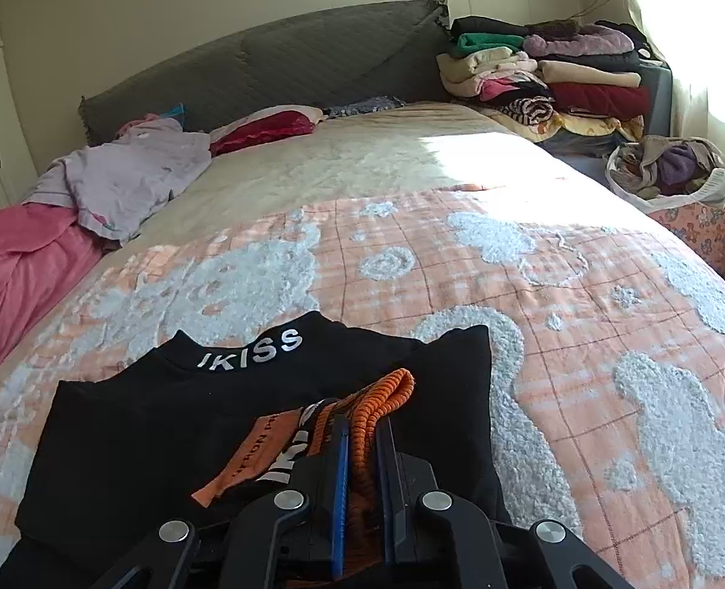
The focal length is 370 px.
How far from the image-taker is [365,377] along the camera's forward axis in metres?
0.250

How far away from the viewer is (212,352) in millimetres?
302

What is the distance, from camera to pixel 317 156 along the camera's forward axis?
3.032ft

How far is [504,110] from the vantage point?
1.285 meters

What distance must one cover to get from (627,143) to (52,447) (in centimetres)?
184.7

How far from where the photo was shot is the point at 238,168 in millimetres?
1046

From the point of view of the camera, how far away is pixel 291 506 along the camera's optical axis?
0.066 metres

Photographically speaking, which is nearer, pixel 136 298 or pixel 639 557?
pixel 639 557

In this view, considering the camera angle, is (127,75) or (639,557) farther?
(127,75)

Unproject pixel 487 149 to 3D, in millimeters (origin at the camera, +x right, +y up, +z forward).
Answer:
(277, 333, 756)

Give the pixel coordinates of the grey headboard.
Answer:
(273, 73)

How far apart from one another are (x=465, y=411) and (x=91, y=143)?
2476 millimetres

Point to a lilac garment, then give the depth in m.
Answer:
(123, 176), 0.818 m

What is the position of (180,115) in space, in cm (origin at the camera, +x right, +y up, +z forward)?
(-94.2, 96.5, 161.6)

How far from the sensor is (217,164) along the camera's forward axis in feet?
3.998

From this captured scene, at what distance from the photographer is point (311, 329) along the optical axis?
29.8 centimetres

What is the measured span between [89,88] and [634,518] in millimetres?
2790

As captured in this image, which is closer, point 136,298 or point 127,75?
point 136,298

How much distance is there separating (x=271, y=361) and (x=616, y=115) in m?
1.678
